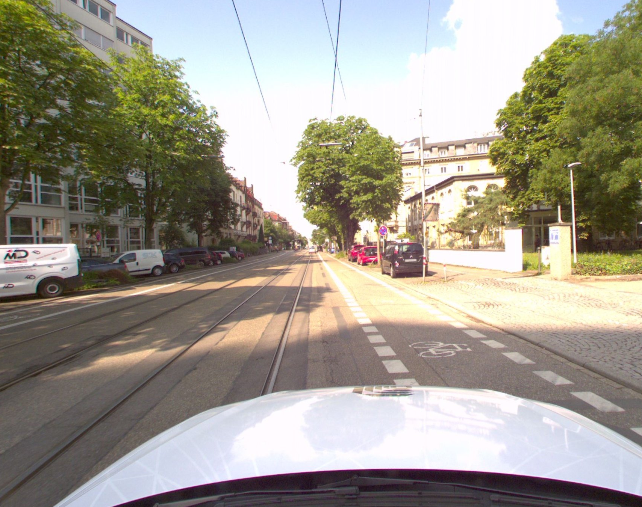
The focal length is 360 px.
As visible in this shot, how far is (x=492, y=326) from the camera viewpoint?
689cm

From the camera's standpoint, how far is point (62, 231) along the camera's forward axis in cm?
3181

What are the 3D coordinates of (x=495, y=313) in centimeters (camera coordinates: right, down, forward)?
(408, 139, 795)

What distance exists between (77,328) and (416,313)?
7.06 m

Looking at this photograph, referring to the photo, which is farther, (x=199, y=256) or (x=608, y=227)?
(x=199, y=256)

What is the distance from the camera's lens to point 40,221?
2965 cm

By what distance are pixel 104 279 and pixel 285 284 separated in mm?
9037

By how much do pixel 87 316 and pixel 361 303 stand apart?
6.58 m

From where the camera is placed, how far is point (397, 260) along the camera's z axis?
645 inches

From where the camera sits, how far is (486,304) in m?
9.38

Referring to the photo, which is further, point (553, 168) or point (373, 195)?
point (373, 195)

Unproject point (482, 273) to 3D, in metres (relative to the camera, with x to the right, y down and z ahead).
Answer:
(7.51, 0.93, 15.87)

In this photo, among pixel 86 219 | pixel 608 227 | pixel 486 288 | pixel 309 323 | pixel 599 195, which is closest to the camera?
pixel 309 323

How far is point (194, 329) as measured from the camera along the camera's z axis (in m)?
7.57

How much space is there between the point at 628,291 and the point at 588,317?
3765mm

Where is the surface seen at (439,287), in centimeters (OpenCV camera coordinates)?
(438, 123, 1278)

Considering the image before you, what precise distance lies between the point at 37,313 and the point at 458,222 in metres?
26.5

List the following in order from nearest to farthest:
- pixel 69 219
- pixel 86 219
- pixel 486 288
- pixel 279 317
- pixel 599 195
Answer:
pixel 279 317 → pixel 486 288 → pixel 599 195 → pixel 69 219 → pixel 86 219

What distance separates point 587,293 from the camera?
9193mm

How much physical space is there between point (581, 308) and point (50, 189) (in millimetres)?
35629

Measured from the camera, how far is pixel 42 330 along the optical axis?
27.2ft

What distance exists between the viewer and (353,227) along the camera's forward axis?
4277 centimetres

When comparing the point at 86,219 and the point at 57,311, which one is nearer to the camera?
the point at 57,311
